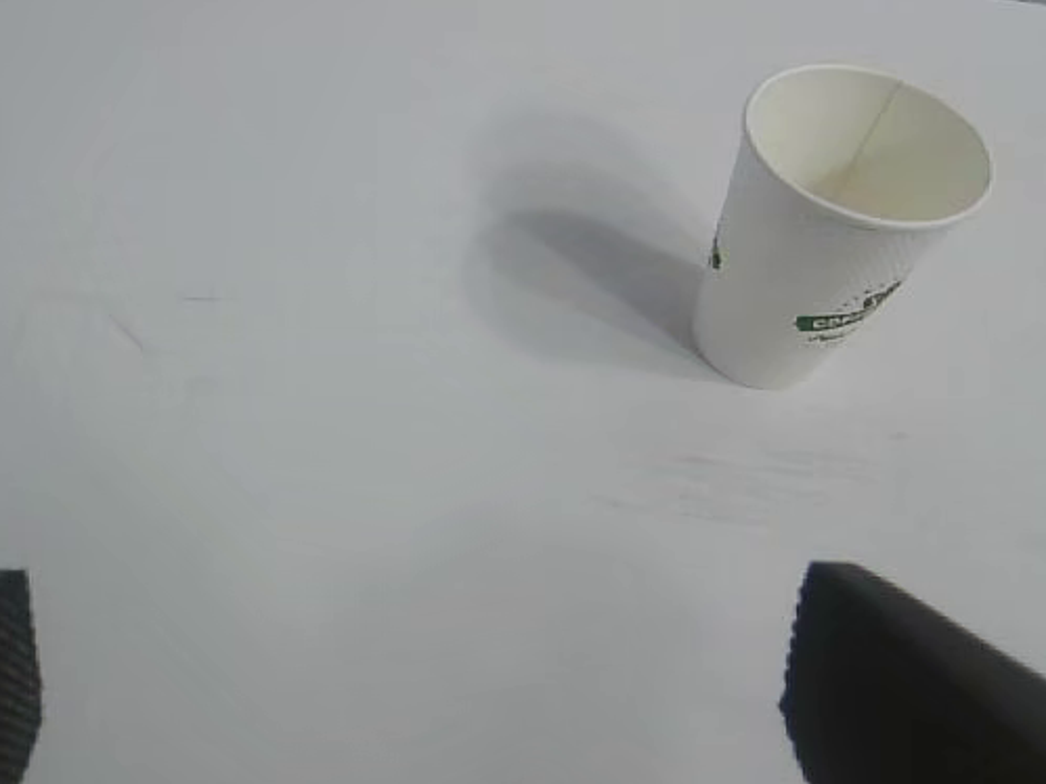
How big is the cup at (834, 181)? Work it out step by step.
Physical span ≈ 12.9 cm
Endpoints: (694, 325), (923, 92)
Span in pixels = √((923 - 694)² + (325 - 92)²) = 327 px
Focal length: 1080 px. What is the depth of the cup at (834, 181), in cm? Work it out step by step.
Distance from the camera = focal length · physical span / span in pixels = 1080 · 12.9 / 327 = 42.6 cm
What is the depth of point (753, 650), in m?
0.400
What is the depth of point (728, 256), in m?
0.437
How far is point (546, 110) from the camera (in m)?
0.590
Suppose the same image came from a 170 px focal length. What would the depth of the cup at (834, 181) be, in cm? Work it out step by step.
Distance from the camera = focal length · physical span / span in pixels = 170 · 12.9 / 327 = 6.7 cm
